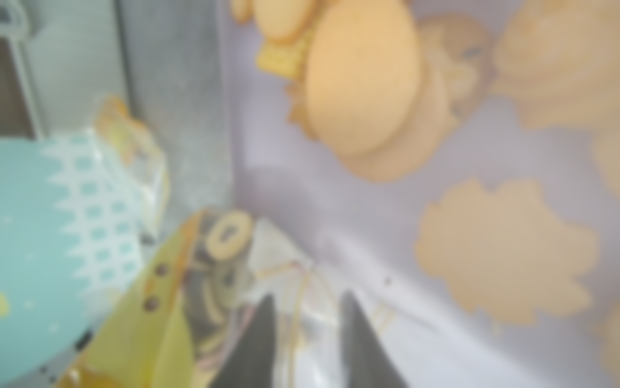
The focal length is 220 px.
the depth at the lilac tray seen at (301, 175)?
14.0 centimetres
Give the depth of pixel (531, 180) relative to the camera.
6.1 centimetres
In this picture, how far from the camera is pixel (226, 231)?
13.6 centimetres
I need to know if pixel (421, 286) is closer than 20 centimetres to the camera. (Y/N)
Y
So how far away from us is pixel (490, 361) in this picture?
8.5 centimetres
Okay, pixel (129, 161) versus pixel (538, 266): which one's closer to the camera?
pixel (538, 266)
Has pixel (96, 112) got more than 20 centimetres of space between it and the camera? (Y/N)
Y
